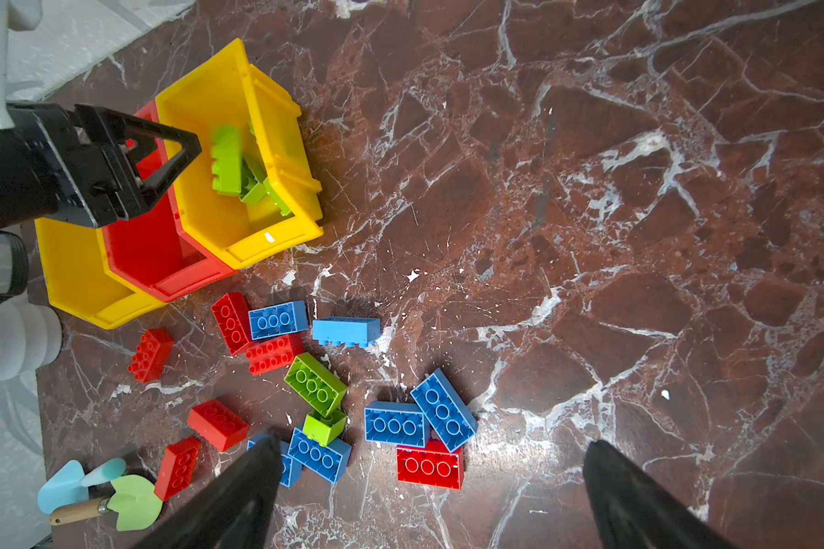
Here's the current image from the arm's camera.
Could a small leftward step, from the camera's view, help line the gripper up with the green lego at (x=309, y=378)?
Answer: yes
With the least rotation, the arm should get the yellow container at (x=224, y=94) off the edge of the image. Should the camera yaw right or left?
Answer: right
